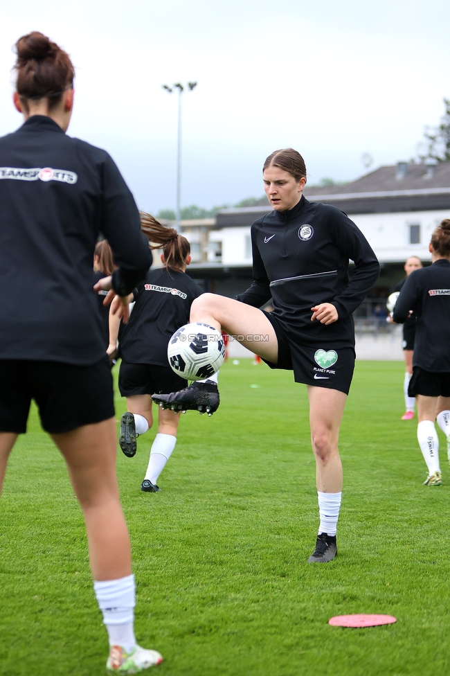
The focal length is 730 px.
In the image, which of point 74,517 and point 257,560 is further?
point 74,517

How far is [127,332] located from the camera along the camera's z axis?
6.36 meters

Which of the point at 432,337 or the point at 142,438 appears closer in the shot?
the point at 432,337

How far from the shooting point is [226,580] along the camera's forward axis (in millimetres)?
3812

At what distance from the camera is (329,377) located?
418 cm

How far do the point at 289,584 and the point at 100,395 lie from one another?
5.96 ft

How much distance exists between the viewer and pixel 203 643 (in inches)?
116

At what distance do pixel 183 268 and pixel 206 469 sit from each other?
7.31 ft

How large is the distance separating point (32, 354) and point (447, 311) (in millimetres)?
5193

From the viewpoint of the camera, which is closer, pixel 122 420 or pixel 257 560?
pixel 257 560

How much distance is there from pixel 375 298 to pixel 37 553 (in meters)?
42.5

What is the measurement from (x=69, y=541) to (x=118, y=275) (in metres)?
2.45

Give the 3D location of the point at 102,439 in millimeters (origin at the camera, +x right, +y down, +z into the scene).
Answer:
(-426, 352, 2537)

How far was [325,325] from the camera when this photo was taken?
168 inches

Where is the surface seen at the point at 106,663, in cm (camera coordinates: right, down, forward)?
(-44, 121, 272)

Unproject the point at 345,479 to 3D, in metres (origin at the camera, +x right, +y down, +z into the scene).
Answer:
(1.14, 1.33, 6.89)

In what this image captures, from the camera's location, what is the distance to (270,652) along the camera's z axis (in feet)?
9.43

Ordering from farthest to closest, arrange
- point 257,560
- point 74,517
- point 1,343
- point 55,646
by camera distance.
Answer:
point 74,517
point 257,560
point 55,646
point 1,343

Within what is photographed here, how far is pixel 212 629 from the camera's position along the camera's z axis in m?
3.11

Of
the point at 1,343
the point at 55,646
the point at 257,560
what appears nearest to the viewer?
the point at 1,343

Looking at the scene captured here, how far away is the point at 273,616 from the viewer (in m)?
3.28

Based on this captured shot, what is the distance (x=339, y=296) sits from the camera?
4250 mm

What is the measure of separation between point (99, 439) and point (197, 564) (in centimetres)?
185
